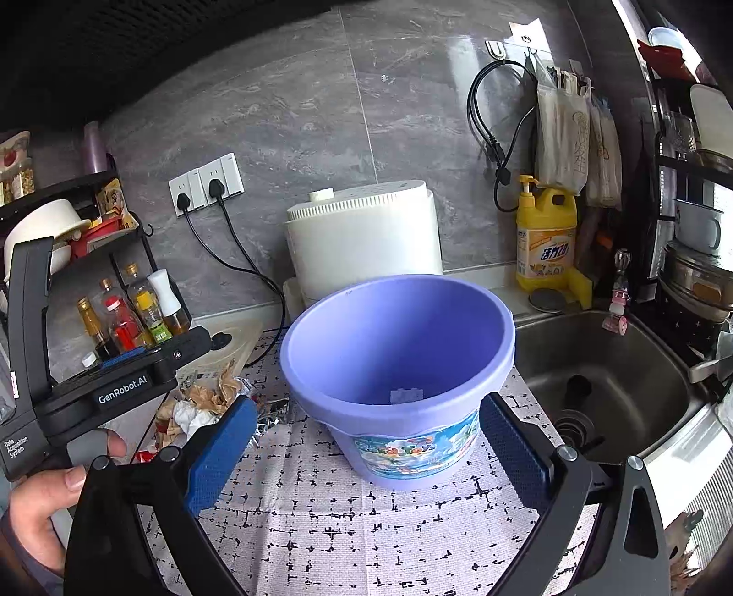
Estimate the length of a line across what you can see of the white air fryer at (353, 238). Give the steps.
Real size ≈ 19.0 cm
Edge pixels: (290, 254), (436, 219)
Size in the image = √((436 - 290)² + (254 - 219)²) = 150 px
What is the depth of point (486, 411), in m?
0.10
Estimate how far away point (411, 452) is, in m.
0.19
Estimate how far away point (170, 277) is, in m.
0.55
